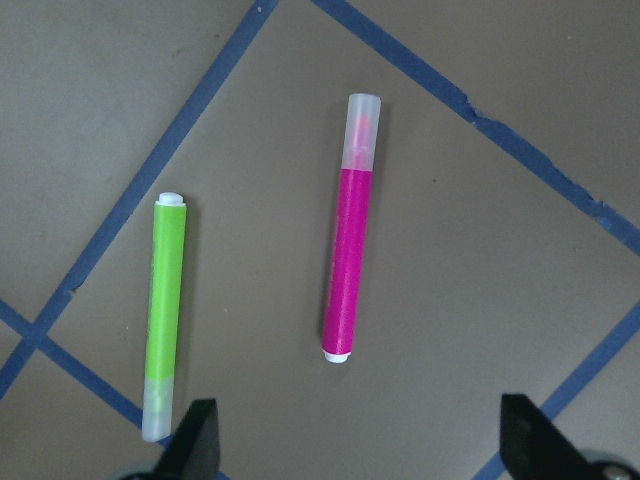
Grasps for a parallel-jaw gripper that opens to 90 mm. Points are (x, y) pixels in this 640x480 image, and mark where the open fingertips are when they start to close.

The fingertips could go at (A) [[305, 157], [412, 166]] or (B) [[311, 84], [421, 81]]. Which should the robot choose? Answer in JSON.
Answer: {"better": "A", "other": "slips"}

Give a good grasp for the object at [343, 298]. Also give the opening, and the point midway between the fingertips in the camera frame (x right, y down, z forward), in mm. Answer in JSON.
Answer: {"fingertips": [[313, 226], [388, 235]], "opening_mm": 37, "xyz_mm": [14, -5, 232]}

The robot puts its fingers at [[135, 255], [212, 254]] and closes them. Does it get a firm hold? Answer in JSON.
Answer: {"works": true}

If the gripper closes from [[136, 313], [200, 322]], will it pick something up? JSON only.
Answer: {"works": true}

